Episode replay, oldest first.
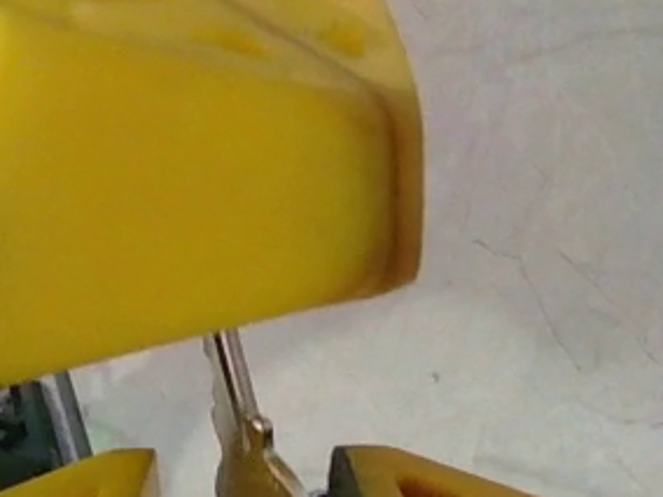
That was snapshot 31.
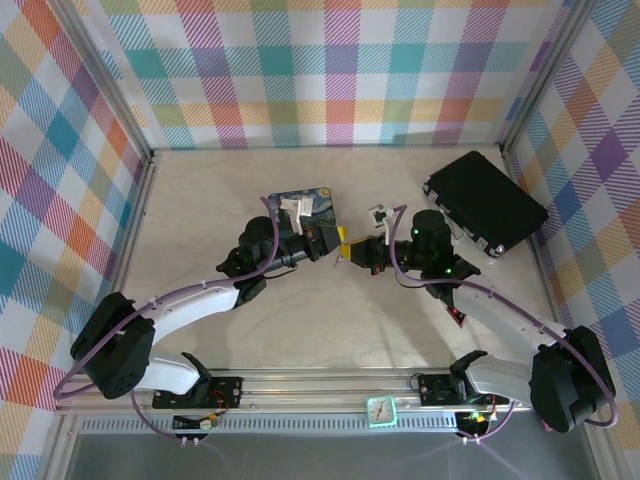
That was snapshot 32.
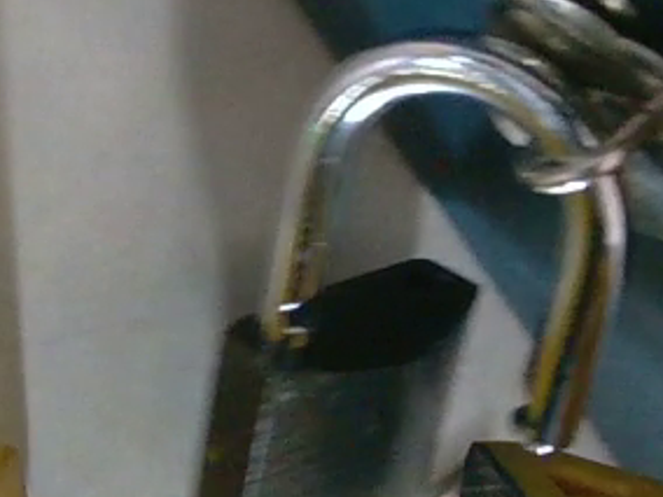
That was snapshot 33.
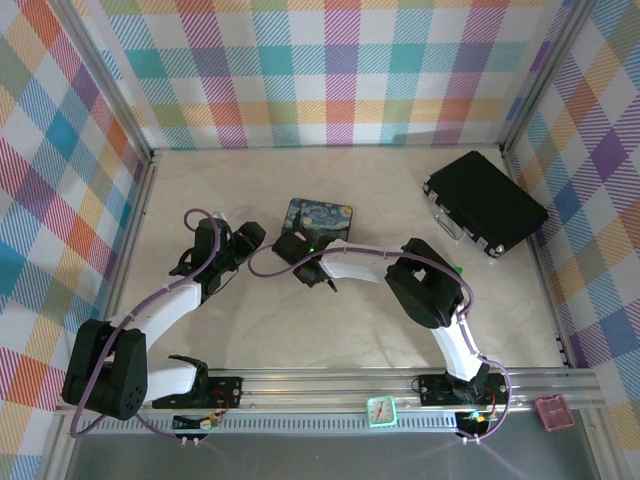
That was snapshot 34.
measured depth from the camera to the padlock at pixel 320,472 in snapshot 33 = 9 centimeters
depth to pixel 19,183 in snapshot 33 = 9 centimeters
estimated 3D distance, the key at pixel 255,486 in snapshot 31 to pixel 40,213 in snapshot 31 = 5 centimeters
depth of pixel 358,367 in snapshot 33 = 8 centimeters
